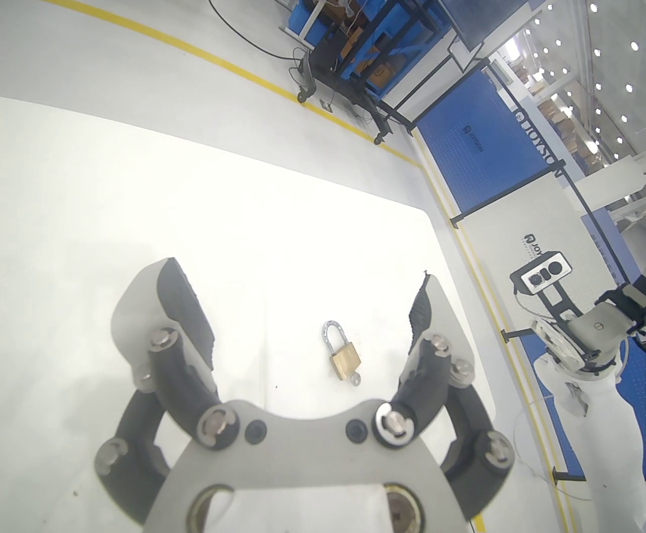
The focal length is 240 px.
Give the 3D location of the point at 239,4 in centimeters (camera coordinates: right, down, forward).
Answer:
(-69.9, -245.4, 208.0)

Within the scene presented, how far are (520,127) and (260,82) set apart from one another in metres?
2.65

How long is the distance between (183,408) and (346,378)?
0.30 metres

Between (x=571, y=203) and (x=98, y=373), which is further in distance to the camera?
(x=571, y=203)

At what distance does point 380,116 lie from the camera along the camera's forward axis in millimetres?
2412

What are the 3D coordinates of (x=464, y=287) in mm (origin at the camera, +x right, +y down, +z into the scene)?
(1556, 225, 2462)

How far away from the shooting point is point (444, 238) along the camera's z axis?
103.45 inches

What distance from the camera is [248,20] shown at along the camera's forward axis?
80.02 inches

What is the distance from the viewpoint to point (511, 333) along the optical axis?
252.6cm

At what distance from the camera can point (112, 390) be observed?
0.18 metres

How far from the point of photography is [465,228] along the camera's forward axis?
112.66 inches

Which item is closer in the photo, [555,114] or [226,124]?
[226,124]

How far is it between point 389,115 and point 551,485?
4.34 metres

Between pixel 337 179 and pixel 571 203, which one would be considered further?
pixel 571 203

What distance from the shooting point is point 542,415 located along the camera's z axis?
2320 millimetres

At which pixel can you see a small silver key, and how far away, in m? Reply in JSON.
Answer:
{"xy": [357, 379], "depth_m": 0.342}

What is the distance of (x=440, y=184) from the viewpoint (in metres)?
3.07

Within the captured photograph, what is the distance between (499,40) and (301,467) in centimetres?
380.1
